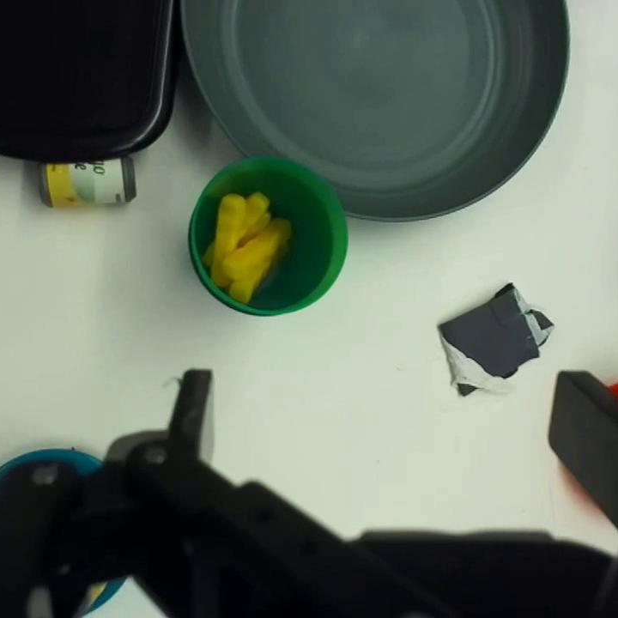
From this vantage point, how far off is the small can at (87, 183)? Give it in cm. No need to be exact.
36 centimeters

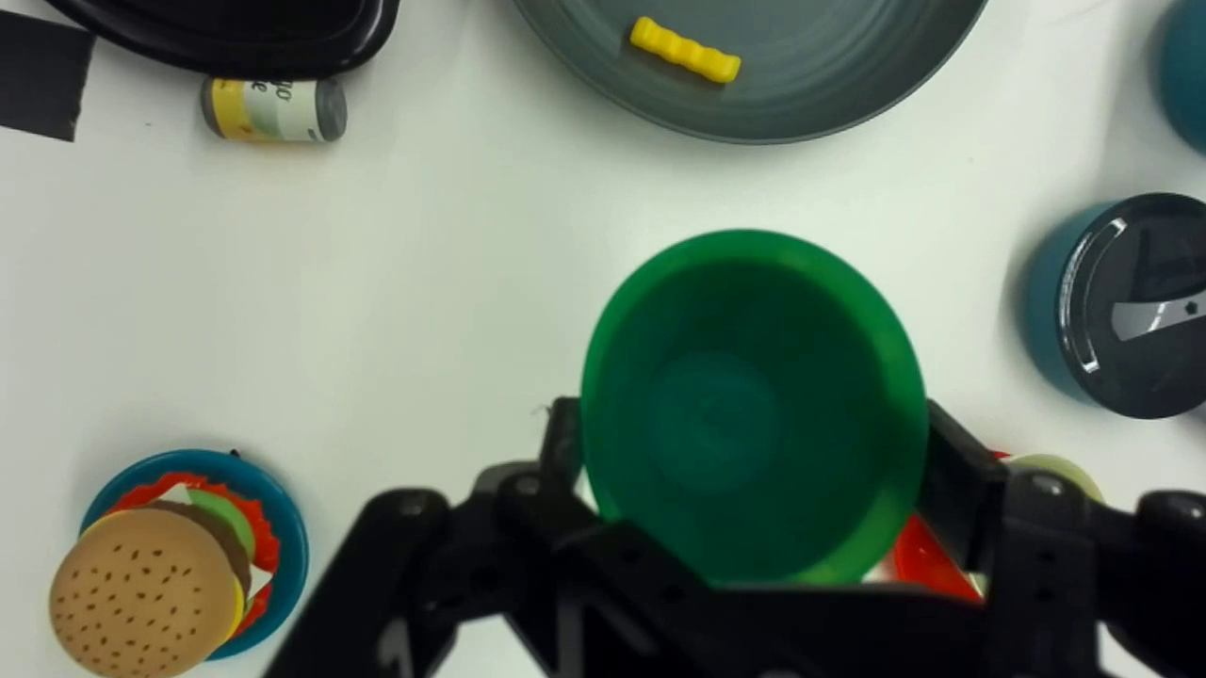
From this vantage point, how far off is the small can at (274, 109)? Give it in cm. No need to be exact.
29 centimeters

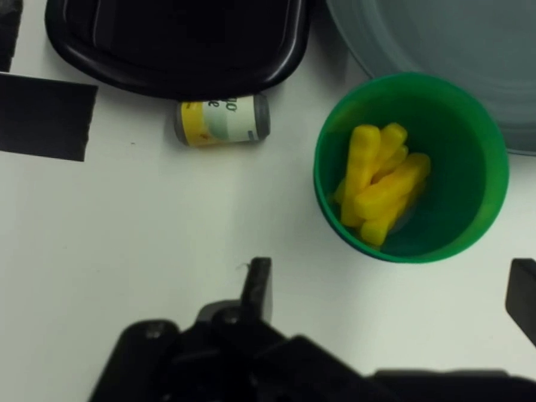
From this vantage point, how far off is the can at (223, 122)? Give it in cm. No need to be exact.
25 centimeters

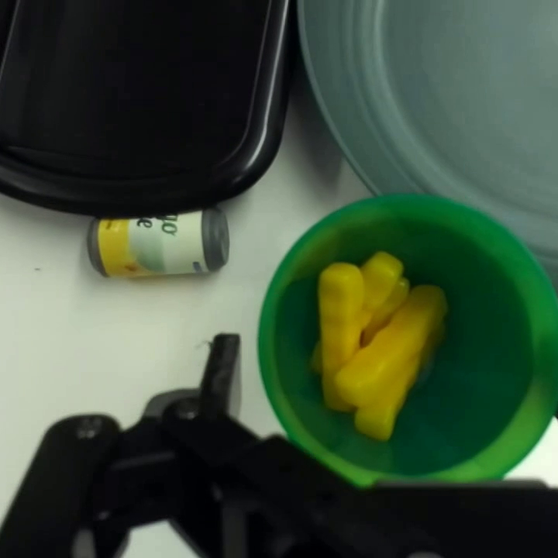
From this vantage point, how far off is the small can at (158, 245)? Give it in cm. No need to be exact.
22 centimeters

